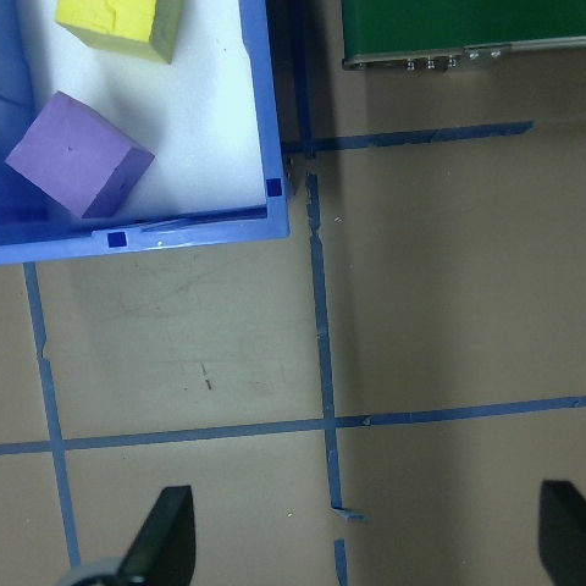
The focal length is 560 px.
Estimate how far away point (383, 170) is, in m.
0.46
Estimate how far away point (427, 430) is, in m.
0.50
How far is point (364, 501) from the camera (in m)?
0.51
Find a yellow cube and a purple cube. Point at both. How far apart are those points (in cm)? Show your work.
Yellow cube: pixel (114, 22), depth ≈ 35.9 cm
Purple cube: pixel (77, 154), depth ≈ 36.6 cm
Offset in the image plane ≈ 8.6 cm
Depth offset = 36.6 - 35.9 = 0.7 cm
Total distance = √(offset in the image plane² + depth offset²) = √(8.6² + 0.7²) = 8.6 cm
